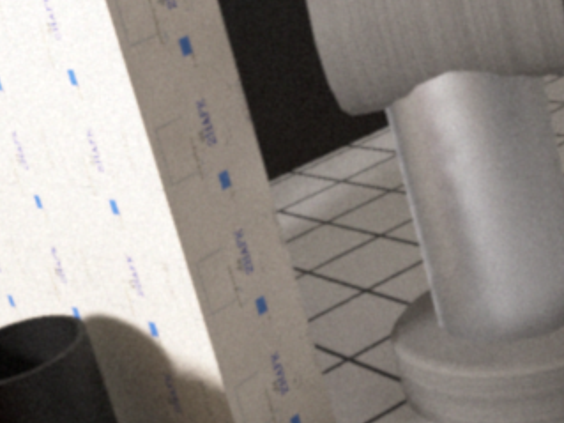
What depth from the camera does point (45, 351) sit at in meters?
0.52

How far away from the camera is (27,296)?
57.0 centimetres

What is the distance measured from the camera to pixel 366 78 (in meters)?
0.47

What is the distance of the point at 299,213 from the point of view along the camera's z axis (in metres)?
0.84

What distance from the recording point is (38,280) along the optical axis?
556 millimetres

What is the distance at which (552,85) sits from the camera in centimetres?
97.2

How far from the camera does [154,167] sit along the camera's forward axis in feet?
1.49

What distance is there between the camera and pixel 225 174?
1.574ft
